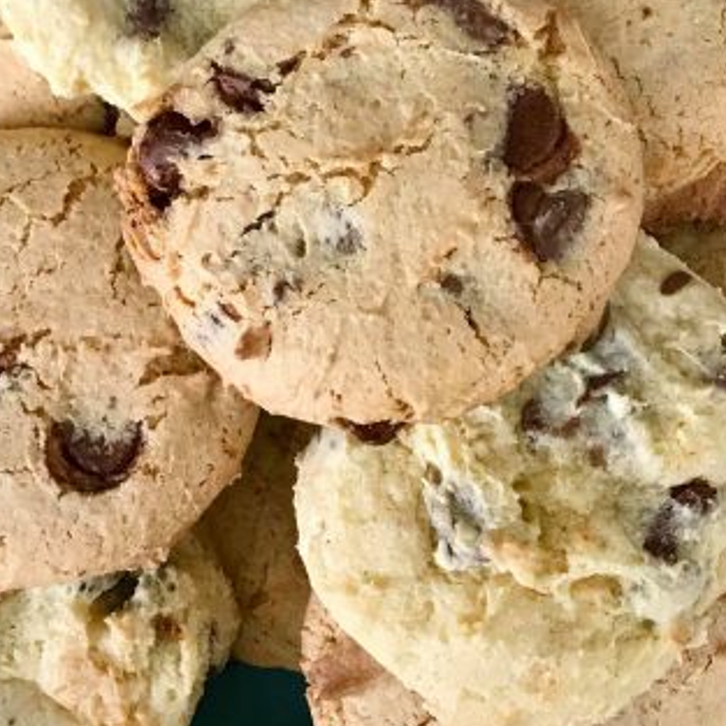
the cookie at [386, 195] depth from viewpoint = 0.362 m
